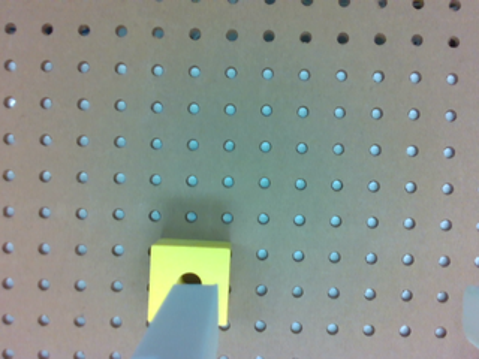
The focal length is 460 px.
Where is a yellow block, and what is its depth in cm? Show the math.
Pixel: (178, 261)
Opposite edges: (151, 280), (228, 283)
Span in pixels = sqrt((228 - 151)^2 + (283 - 280)^2) = 77 px
True span ≈ 5.0 cm
Depth = focal length * true span / span in pixels = 460 * 5.0 / 77 = 29.9 cm
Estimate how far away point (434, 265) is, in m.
0.32
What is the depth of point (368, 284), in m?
0.33
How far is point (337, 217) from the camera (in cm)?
32.5
